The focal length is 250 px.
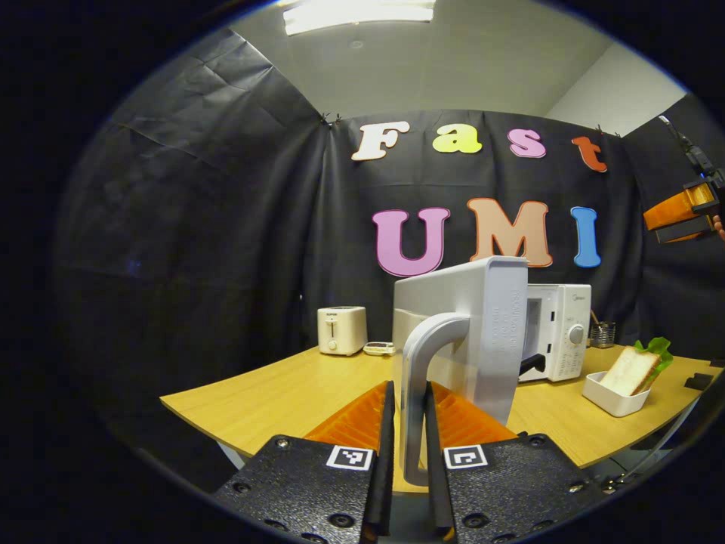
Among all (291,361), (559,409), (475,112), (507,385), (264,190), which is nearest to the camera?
(507,385)

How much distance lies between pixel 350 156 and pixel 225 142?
2.228ft

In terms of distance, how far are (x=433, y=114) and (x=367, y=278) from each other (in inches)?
41.16

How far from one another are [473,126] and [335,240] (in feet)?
3.068

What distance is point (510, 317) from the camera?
0.352ft

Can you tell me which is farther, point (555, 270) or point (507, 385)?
point (555, 270)

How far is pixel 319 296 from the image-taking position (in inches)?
39.44

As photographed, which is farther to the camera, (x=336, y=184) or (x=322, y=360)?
(x=336, y=184)

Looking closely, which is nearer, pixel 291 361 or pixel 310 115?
pixel 291 361

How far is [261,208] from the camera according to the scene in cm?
79.1

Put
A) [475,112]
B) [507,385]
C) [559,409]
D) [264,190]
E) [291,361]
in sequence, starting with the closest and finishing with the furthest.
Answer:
[507,385]
[559,409]
[291,361]
[264,190]
[475,112]

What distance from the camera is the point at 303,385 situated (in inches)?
17.99

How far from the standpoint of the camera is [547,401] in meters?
0.272

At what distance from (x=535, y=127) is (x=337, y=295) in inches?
54.23

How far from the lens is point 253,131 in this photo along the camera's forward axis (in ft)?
2.223

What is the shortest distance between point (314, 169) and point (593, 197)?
134.9 cm

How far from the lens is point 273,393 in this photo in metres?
0.398

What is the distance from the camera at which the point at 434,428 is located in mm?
79

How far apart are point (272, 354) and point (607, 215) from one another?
1565 mm

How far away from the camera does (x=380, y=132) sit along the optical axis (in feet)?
3.554

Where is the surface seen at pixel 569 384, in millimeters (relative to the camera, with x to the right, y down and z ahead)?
(412, 270, 308)

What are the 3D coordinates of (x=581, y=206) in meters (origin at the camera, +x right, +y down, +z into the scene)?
(0.915, -0.336, 0.679)

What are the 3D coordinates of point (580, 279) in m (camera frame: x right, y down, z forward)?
(0.847, 0.027, 0.665)
